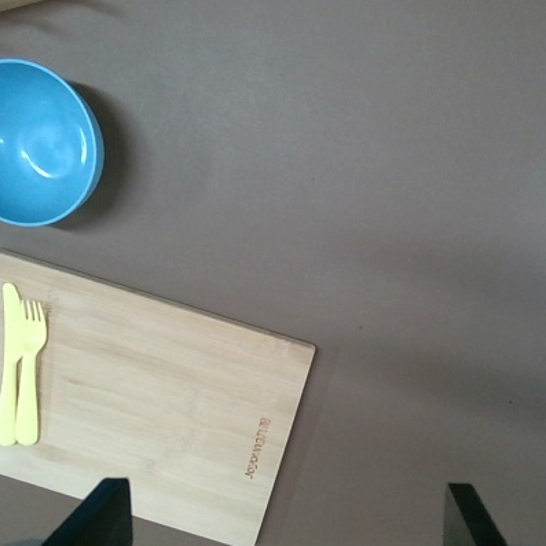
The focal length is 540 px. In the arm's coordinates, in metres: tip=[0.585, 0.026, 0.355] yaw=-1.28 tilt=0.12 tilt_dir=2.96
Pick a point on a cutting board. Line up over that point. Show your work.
Cutting board: pixel (167, 395)
Going straight down, the gripper lands at: (331, 303)
Offset right in the picture ~ -0.166 m
Offset up in the picture ~ -0.090 m
Picture right, in the arm's axes = (cos(yaw), sin(yaw)) = (cos(-1.28), sin(-1.28)) = (0.287, -0.958)
Picture up, in the arm's axes = (-sin(yaw), cos(yaw)) = (0.958, 0.287)
Move = offset right * picture right + offset up * picture up = -0.166 * (0.287, -0.958) + (-0.090) * (0.958, 0.287) = (-0.134, 0.133) m
New position = tip + move = (0.585, 0.026) + (-0.134, 0.133) = (0.451, 0.159) m
Length of the move = sqrt((-0.134)**2 + 0.133**2) = 0.189 m
Lined up before moving (within 0.02 m)? 0.189 >= 0.02, so no
